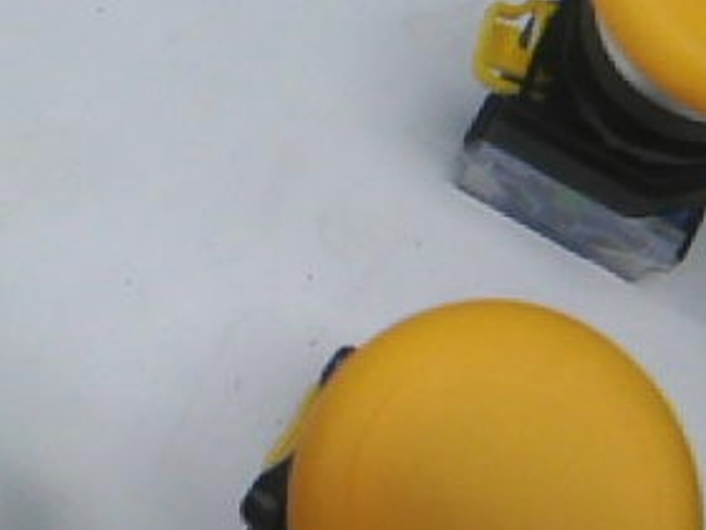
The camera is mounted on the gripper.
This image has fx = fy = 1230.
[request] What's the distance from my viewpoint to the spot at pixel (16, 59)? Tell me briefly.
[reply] Maybe 198 millimetres.
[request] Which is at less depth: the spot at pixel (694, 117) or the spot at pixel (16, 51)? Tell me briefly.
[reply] The closer one is the spot at pixel (694, 117).
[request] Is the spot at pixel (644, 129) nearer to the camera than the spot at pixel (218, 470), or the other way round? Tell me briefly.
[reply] The spot at pixel (644, 129), I think.
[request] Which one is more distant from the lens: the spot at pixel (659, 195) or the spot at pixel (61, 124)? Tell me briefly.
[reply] I think the spot at pixel (61, 124).
